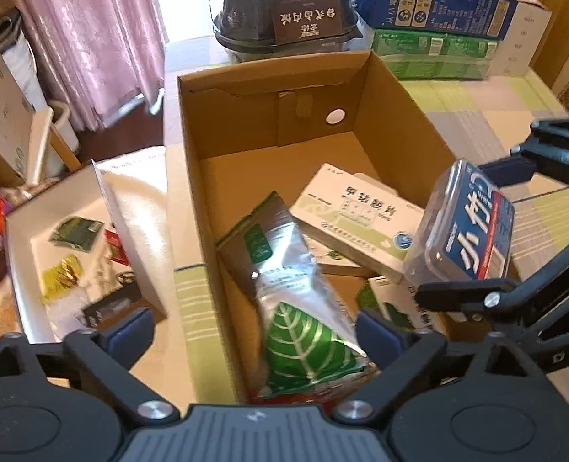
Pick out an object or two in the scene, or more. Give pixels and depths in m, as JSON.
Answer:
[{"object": "blue floss-pick case", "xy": [468, 230], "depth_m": 0.154}, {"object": "silver leaf-print pouch", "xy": [299, 304], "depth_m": 0.226}, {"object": "open cardboard box", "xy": [308, 157], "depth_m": 0.398}, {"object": "white medicine carton", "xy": [353, 217], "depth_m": 0.290}]

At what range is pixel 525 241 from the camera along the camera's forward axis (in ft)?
1.171

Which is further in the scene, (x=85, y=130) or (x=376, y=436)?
(x=85, y=130)

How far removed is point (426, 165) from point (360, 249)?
101mm

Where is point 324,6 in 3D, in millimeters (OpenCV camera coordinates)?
(55, -281, 363)

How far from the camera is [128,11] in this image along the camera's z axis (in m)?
1.038

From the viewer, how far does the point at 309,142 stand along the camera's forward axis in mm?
409

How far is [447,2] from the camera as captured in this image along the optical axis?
367 millimetres

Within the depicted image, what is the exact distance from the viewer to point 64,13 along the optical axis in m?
0.896

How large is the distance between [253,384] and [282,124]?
27.0cm

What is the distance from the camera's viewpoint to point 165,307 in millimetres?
549

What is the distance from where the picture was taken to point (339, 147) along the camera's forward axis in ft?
1.338

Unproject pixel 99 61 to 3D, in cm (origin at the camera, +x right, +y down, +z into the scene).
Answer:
(-76.4, -72.1, 115.7)

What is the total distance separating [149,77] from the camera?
1.347m

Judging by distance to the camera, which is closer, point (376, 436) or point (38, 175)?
point (376, 436)

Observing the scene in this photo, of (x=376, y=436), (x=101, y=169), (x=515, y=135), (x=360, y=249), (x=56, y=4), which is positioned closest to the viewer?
(x=376, y=436)

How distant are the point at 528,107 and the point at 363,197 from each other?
1.557ft

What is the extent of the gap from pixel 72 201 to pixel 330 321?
0.635 m
